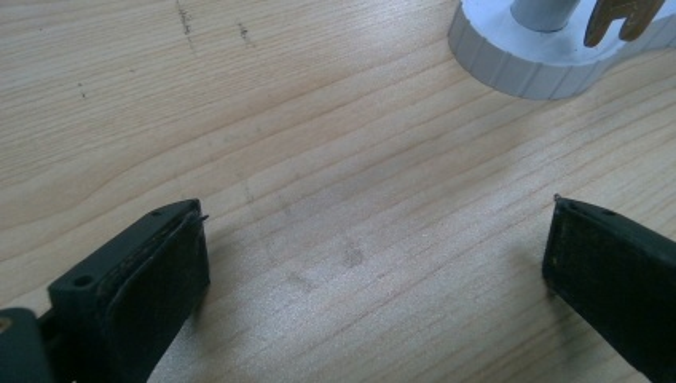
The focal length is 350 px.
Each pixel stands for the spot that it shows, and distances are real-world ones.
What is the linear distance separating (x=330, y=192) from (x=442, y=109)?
0.05m

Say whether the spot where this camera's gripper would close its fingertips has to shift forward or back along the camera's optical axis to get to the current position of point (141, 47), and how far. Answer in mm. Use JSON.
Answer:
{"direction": "forward", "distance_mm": 23}

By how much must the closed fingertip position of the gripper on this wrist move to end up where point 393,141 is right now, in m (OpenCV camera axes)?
(0.008, -0.023, 0.002)

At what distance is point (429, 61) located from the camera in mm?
131

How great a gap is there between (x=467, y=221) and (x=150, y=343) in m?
0.09

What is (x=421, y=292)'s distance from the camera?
0.09 metres

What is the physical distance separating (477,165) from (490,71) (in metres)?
0.04

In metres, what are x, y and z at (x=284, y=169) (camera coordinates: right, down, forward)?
(-0.016, -0.007, 0.110)

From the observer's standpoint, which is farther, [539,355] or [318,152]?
[318,152]

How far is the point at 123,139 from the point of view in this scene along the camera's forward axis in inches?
4.53

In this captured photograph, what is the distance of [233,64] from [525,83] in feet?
0.34

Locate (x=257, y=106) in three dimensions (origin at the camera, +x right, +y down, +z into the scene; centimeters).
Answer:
(-2.8, -3.0, 12.1)

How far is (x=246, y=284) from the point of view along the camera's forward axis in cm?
9.3

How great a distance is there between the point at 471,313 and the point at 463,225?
0.03 m

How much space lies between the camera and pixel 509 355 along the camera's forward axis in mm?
85

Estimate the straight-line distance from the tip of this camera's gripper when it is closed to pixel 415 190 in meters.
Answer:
0.02

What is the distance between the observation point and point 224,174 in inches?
4.28

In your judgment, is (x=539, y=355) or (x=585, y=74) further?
(x=585, y=74)

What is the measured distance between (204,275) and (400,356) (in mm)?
54

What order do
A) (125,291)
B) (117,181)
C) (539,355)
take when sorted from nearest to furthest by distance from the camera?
(125,291) → (539,355) → (117,181)

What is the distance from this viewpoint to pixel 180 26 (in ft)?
0.46

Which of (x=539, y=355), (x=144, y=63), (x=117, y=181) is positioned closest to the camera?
(x=539, y=355)

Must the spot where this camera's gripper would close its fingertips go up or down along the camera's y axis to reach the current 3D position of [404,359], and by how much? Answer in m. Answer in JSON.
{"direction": "down", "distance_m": 0.035}

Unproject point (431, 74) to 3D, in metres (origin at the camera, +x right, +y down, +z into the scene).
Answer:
(0.035, -0.043, 0.128)

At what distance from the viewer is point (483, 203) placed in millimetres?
104

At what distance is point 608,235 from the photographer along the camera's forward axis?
67 millimetres

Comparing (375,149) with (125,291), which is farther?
(375,149)
